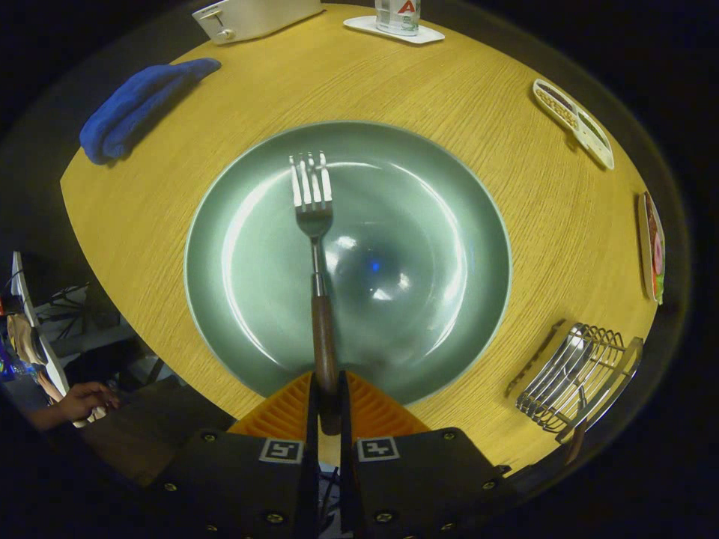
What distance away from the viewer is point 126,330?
71.3 centimetres

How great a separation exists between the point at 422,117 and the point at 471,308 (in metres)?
0.181

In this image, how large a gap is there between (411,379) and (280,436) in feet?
0.332

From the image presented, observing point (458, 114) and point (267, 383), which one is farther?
point (458, 114)

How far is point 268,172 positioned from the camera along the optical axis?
0.479 ft

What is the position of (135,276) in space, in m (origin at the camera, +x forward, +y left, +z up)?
(0.165, 0.214, -0.005)

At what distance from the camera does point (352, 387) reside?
11.9 centimetres

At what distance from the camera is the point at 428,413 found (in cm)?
16.3

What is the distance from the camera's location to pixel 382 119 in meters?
0.168

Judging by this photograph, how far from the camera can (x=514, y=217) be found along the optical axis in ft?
0.547

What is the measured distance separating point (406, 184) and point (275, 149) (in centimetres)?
9.1

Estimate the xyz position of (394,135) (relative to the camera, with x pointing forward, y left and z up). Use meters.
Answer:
(0.138, -0.026, 0.101)

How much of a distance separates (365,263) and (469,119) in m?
0.186

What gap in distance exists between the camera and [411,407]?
16.2 cm

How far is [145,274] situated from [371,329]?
210mm

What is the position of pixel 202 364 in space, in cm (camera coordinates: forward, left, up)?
(16.3, 13.2, -9.3)

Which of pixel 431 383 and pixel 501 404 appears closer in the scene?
pixel 431 383

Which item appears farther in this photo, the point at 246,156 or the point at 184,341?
the point at 184,341

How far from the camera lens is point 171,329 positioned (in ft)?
0.537

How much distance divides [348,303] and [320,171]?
0.101 m

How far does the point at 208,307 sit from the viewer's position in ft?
0.466
